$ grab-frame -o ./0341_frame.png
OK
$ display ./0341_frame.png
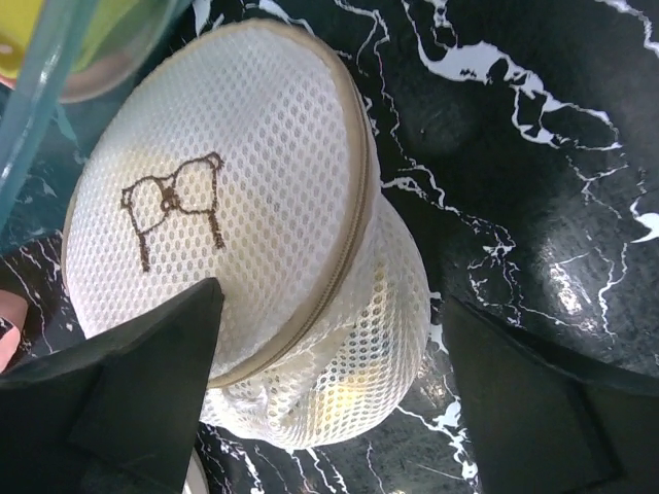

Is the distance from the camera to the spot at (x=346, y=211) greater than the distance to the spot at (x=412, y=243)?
nope
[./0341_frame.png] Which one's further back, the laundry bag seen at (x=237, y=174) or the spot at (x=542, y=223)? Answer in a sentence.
The spot at (x=542, y=223) is further away.
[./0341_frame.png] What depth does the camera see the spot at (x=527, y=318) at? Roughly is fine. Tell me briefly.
Estimated at 19 cm.
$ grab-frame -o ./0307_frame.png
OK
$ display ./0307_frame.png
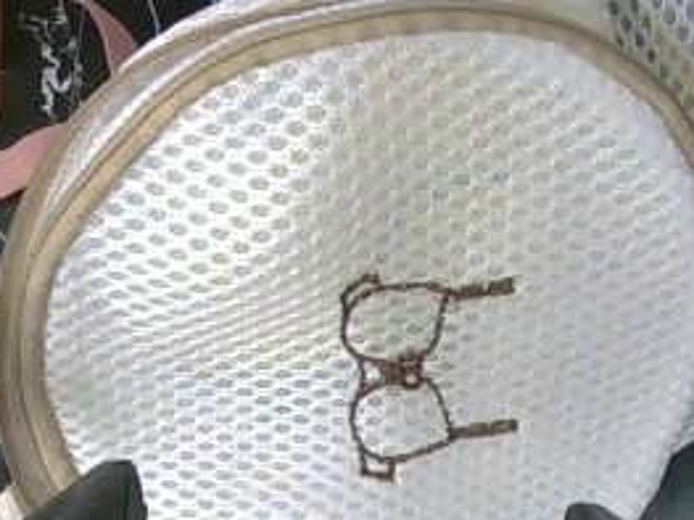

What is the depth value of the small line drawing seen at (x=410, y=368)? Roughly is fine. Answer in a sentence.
The depth is 23 cm.
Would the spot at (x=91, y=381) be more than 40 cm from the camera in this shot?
nope
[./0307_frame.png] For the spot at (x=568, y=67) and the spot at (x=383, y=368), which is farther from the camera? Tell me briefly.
The spot at (x=383, y=368), I'd say.
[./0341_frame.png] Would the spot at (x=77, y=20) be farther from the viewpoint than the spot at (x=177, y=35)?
nope
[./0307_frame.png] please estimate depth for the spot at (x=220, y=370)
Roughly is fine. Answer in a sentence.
It's roughly 22 cm from the lens.
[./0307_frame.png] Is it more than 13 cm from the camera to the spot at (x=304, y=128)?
yep
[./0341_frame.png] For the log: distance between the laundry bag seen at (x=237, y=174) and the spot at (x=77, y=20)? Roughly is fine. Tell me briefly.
7 cm
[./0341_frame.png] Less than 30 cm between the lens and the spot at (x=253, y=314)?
yep
